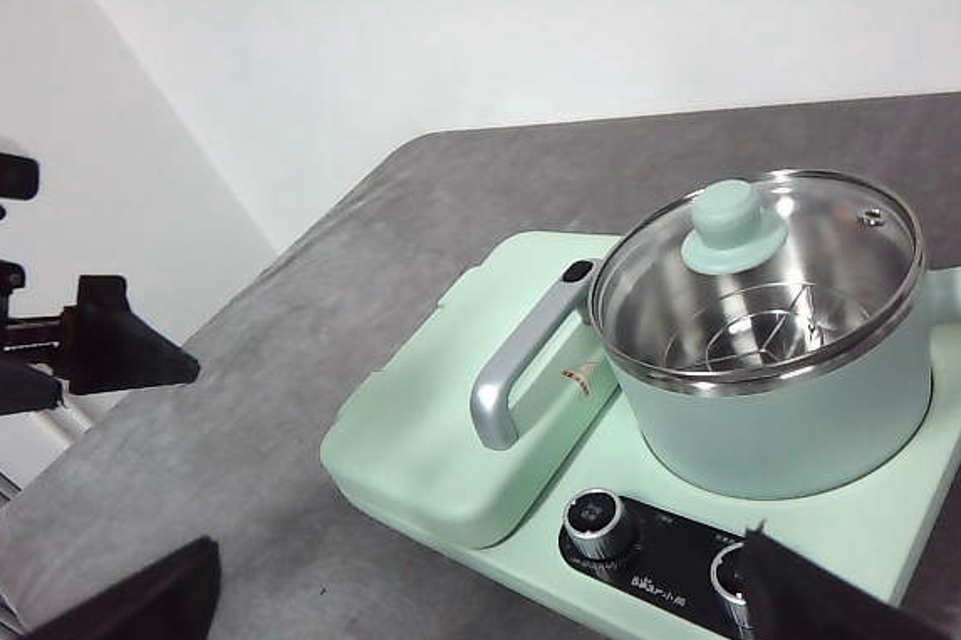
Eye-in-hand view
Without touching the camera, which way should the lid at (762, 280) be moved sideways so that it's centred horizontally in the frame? left
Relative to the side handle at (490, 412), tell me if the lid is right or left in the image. right
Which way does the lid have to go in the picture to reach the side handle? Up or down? down
